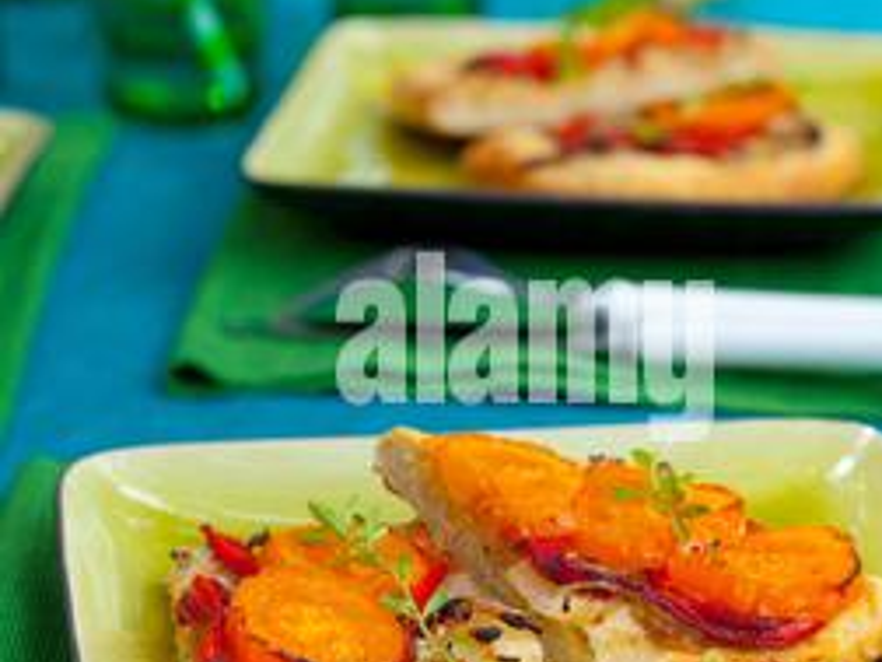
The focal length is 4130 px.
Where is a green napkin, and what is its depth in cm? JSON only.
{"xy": [852, 267], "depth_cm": 127.4}
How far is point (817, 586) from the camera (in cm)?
96.9
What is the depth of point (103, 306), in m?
1.25
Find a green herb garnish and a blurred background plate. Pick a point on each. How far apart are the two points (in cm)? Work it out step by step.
Green herb garnish: at (663, 492), depth ≈ 98.0 cm
Blurred background plate: at (435, 194), depth ≈ 124.2 cm
Offset in the image plane ≈ 10.2 cm
Depth offset = 124.2 - 98.0 = 26.2 cm
Distance = √(offset in the image plane² + depth offset²) = √(10.2² + 26.2²) = 28.1 cm
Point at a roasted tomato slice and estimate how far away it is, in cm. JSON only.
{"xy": [764, 583], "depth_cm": 96.5}
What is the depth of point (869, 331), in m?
1.17
